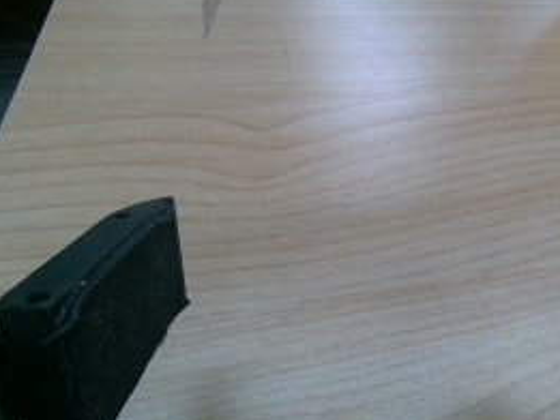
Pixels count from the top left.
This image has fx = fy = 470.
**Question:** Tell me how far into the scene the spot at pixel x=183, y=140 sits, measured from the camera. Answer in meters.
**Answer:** 0.182 meters

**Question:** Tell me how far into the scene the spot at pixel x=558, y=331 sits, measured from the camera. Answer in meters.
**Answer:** 0.123 meters

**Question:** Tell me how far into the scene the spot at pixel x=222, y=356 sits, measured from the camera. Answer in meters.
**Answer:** 0.128 meters

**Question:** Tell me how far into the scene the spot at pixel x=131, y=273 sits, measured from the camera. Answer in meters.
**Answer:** 0.079 meters

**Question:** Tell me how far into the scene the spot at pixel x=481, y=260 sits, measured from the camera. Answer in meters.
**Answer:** 0.140 meters

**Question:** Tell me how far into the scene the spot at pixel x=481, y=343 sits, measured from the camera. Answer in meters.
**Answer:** 0.123 meters

